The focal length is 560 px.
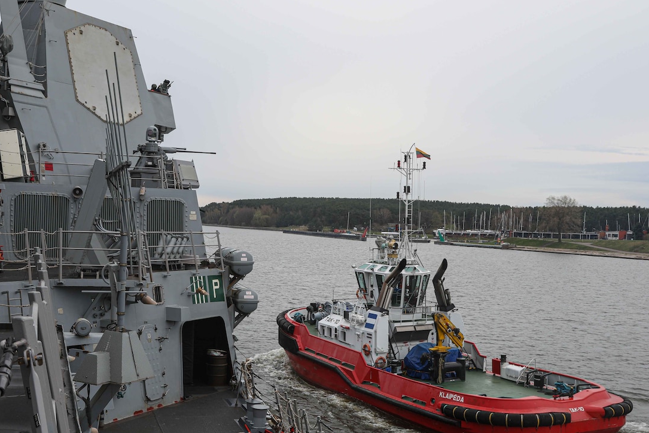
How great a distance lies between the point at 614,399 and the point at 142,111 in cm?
1458

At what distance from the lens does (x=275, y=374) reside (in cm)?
2047

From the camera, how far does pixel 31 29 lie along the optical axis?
1443cm

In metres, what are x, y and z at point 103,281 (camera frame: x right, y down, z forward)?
(-3.84, 1.13, 9.38)

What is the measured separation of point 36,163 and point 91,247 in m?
3.51

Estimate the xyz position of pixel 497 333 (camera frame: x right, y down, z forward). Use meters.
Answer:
(8.17, 5.55, 27.16)

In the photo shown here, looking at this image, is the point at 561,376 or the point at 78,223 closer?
the point at 78,223

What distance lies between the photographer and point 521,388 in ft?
50.9

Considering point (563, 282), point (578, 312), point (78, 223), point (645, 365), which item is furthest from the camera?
point (563, 282)

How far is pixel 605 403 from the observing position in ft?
47.1

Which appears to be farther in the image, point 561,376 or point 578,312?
point 578,312

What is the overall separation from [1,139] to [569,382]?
604 inches

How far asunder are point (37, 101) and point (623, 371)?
22.1 metres

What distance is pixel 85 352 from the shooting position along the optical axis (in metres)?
8.06

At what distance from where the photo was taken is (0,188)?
11.0 metres

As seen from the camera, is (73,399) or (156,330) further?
(156,330)

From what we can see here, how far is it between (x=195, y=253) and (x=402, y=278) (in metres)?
8.49

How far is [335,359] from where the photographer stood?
18180mm

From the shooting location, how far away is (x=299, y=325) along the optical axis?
20250 mm

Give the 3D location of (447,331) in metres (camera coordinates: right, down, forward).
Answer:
(3.45, 3.27, 16.13)

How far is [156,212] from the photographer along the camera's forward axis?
40.9 feet

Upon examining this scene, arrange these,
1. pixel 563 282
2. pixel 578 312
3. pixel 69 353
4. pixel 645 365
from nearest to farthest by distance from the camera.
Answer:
pixel 69 353 → pixel 645 365 → pixel 578 312 → pixel 563 282

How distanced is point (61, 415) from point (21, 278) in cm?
699
